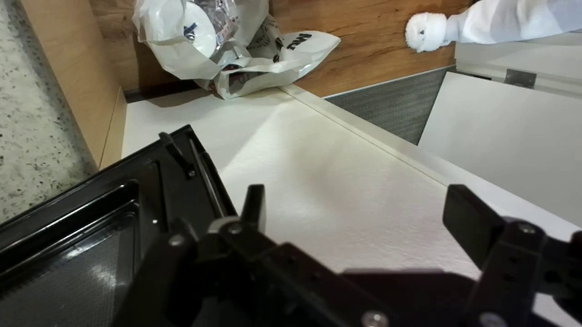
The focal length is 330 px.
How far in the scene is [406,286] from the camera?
0.09 meters

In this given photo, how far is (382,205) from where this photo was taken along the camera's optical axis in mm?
405

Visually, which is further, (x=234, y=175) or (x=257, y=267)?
(x=234, y=175)

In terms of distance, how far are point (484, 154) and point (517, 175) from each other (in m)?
0.16

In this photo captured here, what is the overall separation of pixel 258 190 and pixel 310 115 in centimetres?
56.5

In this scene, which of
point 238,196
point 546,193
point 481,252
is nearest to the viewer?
point 481,252

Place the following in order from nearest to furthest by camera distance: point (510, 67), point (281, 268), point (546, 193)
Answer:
point (281, 268) → point (546, 193) → point (510, 67)

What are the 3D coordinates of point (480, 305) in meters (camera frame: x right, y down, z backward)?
(0.041, 0.031, -0.073)

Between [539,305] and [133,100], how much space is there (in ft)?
3.42

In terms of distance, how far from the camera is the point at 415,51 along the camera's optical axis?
1426 mm

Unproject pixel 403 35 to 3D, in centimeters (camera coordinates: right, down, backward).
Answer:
(45.6, -53.0, -137.3)

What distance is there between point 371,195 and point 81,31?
598mm

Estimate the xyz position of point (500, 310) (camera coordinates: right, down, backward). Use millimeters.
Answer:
(45, 32, -72)

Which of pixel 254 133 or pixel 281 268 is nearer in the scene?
pixel 281 268

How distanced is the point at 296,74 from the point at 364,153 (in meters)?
0.42

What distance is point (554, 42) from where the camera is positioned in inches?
44.83

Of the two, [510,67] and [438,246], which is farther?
[510,67]

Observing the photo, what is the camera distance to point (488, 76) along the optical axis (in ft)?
4.57

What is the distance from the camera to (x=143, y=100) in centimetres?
99.4

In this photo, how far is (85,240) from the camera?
0.784 ft

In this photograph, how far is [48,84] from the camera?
253 millimetres

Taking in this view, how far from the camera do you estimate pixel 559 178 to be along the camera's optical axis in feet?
3.68

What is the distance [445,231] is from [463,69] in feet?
4.55
